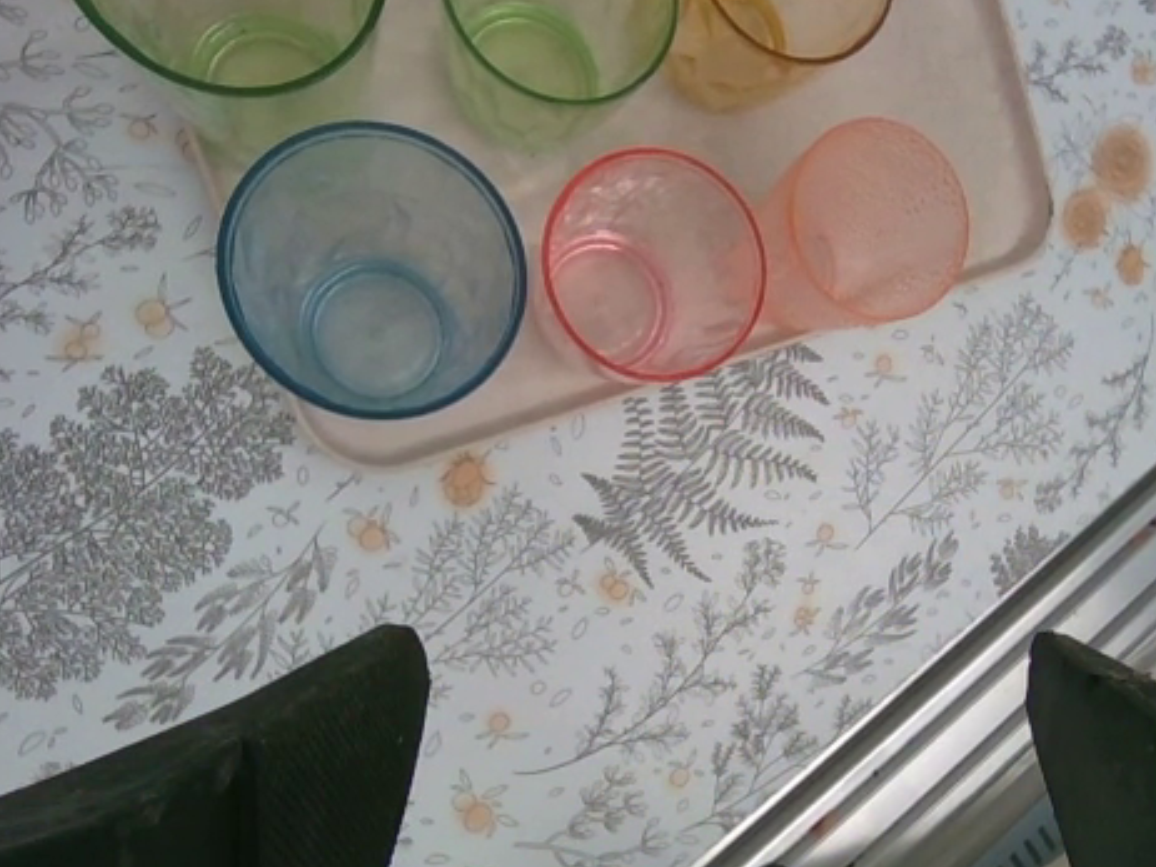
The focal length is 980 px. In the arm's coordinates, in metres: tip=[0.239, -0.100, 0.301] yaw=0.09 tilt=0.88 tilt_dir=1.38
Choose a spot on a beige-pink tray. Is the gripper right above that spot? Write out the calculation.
Beige-pink tray: pixel (942, 73)
Where the gripper would land: (513, 549)
Error right in the image ≈ 0.212 m
Error up in the image ≈ 0.234 m
Image right, in the arm's axes = (cos(yaw), sin(yaw)) = (cos(0.09), sin(0.09)) = (0.996, 0.090)
Image up, in the arm's axes = (-sin(yaw), cos(yaw)) = (-0.090, 0.996)
Move = error right × image right + error up × image up = 0.212 × (0.996, 0.090) + 0.234 × (-0.090, 0.996) = (0.190, 0.252) m
Goal = tip + move = (0.239, -0.100) + (0.190, 0.252) = (0.429, 0.152) m
Distance to move = √(0.190² + 0.252²) = 0.316 m
Lined up (within 0.02 m)? 0.316 ≥ 0.02, so no
